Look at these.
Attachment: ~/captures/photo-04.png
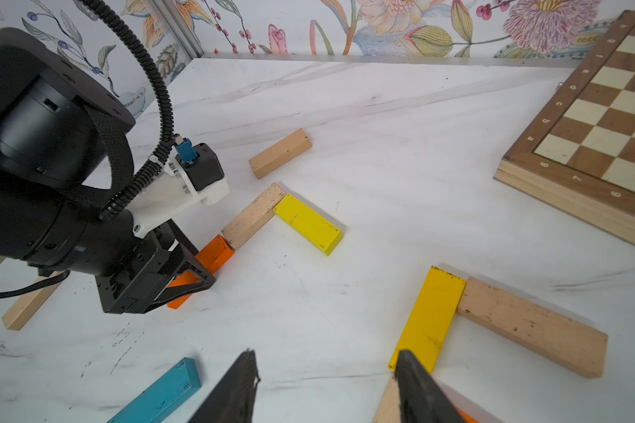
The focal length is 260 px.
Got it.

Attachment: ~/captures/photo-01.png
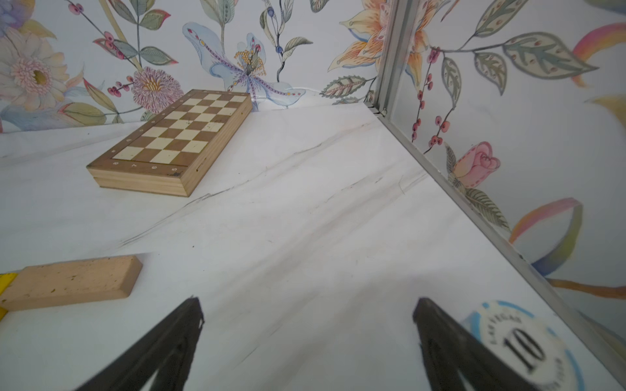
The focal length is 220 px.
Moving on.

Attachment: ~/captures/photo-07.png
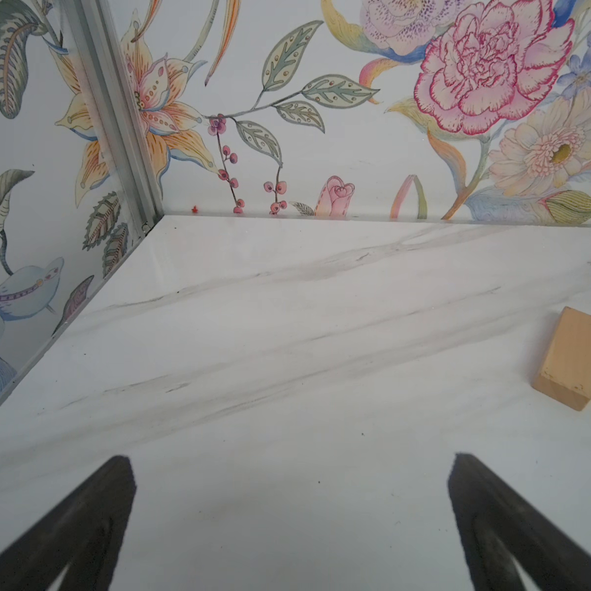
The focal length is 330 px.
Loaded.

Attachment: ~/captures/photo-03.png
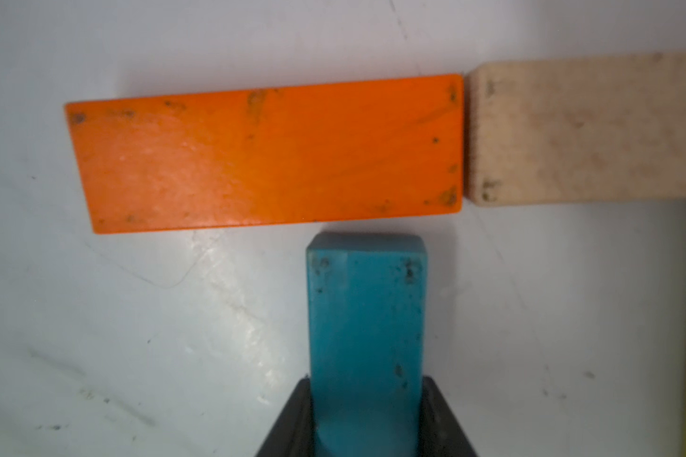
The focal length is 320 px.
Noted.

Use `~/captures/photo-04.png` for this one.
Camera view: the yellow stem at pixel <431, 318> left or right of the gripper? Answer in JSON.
{"result": "right"}
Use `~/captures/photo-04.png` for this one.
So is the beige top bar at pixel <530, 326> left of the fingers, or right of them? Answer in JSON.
{"result": "right"}
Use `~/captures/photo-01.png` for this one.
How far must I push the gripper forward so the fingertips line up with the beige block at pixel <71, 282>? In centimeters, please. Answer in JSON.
{"result_cm": 6.1}
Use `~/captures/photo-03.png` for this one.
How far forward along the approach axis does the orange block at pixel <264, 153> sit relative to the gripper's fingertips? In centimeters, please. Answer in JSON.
{"result_cm": 0.7}
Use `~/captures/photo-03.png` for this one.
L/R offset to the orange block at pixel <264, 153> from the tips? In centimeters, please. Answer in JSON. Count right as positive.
{"right_cm": -2.3}
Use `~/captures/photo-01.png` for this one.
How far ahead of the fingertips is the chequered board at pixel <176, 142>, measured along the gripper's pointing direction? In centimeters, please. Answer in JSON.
{"result_cm": 22.2}
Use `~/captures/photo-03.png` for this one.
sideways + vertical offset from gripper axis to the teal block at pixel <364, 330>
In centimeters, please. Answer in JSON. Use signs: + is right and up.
{"right_cm": 0.0, "up_cm": 3.3}
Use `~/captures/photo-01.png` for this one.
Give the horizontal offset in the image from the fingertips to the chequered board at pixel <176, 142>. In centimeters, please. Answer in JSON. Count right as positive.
{"right_cm": -17.5}
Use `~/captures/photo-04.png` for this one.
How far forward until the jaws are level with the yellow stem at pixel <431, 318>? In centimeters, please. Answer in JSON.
{"result_cm": 9.8}
